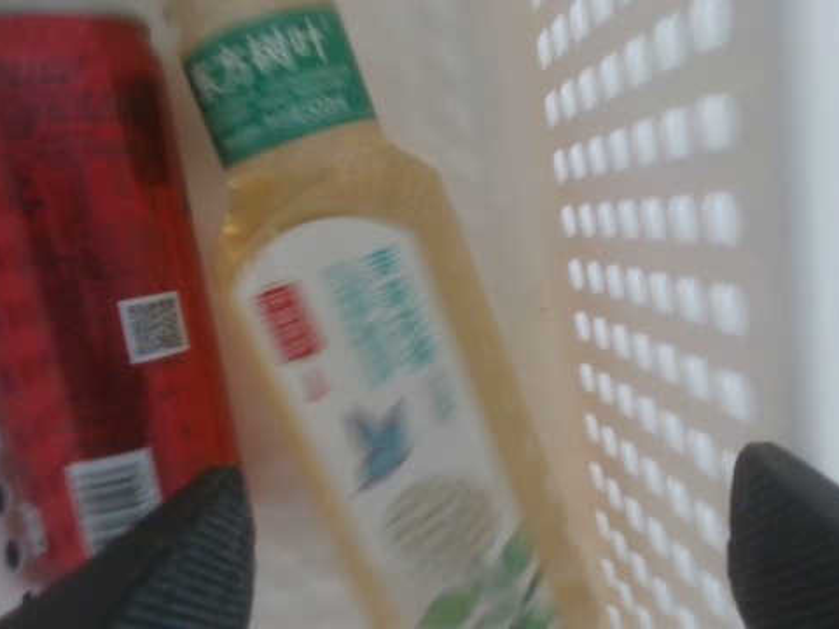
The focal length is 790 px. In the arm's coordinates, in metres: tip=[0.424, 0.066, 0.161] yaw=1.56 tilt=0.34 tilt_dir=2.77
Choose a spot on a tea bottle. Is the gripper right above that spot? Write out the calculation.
Tea bottle: pixel (364, 385)
Spot straight below the gripper: (455, 436)
Offset right in the picture ≈ -0.020 m
Offset up in the picture ≈ 0.014 m
Picture right, in the arm's axes = (cos(yaw), sin(yaw)) = (cos(1.56), sin(1.56)) = (0.011, 1.000)
Picture up, in the arm's axes = (-sin(yaw), cos(yaw)) = (-1.000, 0.011)
Move = offset right * picture right + offset up * picture up = -0.020 * (0.011, 1.000) + 0.014 * (-1.000, 0.011) = (-0.014, -0.020) m
New position = tip + move = (0.424, 0.066) + (-0.014, -0.020) = (0.410, 0.046) m
Distance to move = sqrt((-0.014)^2 + (-0.020)^2) = 0.024 m
Lined up (within 0.02 m)? 0.024 >= 0.02, so no
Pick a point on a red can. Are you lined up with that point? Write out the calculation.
Red can: pixel (53, 299)
Spot straight below the gripper: (455, 436)
Offset right in the picture ≈ -0.089 m
Offset up in the picture ≈ 0.034 m
Picture right, in the arm's axes = (cos(yaw), sin(yaw)) = (cos(1.56), sin(1.56)) = (0.011, 1.000)
Picture up, in the arm's axes = (-sin(yaw), cos(yaw)) = (-1.000, 0.011)
Move = offset right * picture right + offset up * picture up = -0.089 * (0.011, 1.000) + 0.034 * (-1.000, 0.011) = (-0.035, -0.089) m
New position = tip + move = (0.424, 0.066) + (-0.035, -0.089) = (0.389, -0.023) m
Distance to move = sqrt((-0.035)^2 + (-0.089)^2) = 0.096 m
Lined up (within 0.02 m)? 0.096 >= 0.02, so no
